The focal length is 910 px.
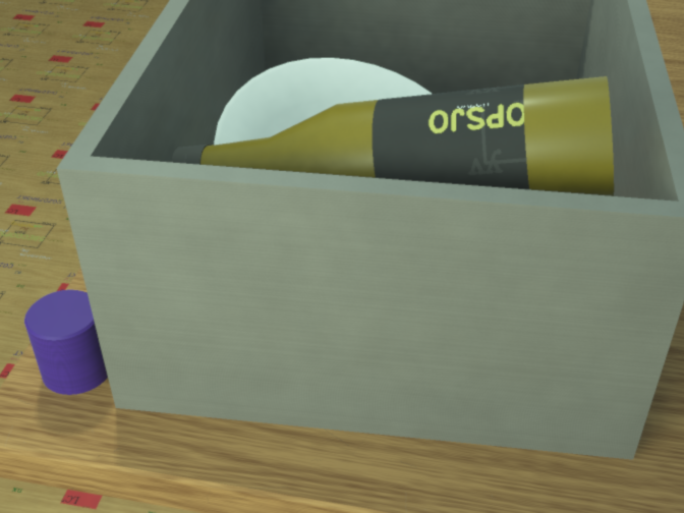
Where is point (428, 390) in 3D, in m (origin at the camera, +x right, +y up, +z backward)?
(0.047, -0.073, -0.492)

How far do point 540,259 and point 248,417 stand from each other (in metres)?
0.202

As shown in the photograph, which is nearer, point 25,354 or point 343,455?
point 343,455

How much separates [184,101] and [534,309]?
271 mm

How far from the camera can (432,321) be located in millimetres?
459

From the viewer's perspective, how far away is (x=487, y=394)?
1.601ft

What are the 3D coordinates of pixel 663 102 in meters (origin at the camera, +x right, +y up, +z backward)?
(0.170, 0.082, -0.476)

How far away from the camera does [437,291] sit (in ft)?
1.463

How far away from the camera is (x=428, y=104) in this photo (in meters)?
0.452

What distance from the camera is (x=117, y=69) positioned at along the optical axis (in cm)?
226.4

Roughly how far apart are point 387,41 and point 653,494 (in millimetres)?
454

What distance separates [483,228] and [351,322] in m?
0.091

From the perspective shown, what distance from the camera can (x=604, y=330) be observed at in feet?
1.467

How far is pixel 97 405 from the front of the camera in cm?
53.9

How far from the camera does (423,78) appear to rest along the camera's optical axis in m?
0.805

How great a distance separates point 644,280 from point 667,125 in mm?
88

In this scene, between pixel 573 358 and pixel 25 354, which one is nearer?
pixel 573 358

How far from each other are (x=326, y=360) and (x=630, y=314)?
16.0 centimetres

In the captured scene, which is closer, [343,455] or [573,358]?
[573,358]

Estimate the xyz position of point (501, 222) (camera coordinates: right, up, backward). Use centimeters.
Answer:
(7.3, 1.6, -41.4)

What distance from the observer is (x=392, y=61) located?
0.798 metres

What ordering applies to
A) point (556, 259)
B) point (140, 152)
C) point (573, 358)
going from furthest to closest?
point (140, 152) → point (573, 358) → point (556, 259)

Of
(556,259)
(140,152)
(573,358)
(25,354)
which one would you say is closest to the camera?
(556,259)
